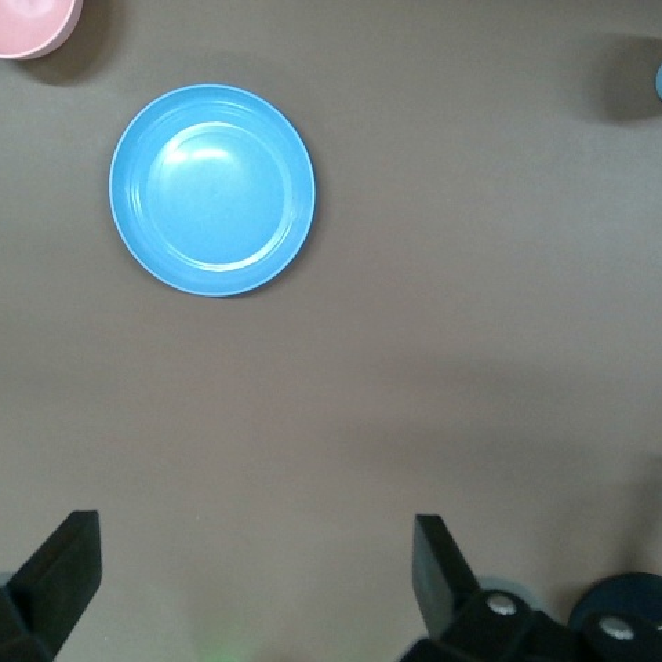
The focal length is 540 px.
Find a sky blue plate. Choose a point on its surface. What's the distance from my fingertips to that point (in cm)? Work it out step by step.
Where the fingertips would meet: at (262, 527), depth ≈ 16.4 cm
Sky blue plate: at (213, 191), depth ≈ 53.3 cm
Forward = object depth - fingertip depth = 53.3 - 16.4 = 36.9 cm
Right of the fingertips ≈ -7.3 cm
Down from the fingertips ≈ -20.2 cm
Straight-line distance = √(forward² + right² + down²) = √(36.9² + (-7.3)² + (-20.2)²) = 42.7 cm
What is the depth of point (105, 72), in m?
0.51
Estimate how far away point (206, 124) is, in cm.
51.9
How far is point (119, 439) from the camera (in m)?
0.60
